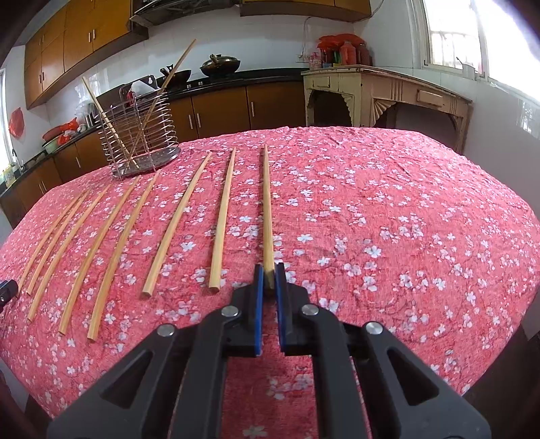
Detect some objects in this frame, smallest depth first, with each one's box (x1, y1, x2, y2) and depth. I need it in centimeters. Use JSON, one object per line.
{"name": "wooden desk", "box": [302, 65, 473, 154], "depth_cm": 57.3}
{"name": "black wok", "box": [200, 54, 241, 77], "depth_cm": 116.5}
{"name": "red plastic bottle", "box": [340, 41, 357, 65], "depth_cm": 117.1}
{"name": "black wok", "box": [156, 68, 191, 88], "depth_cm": 118.5}

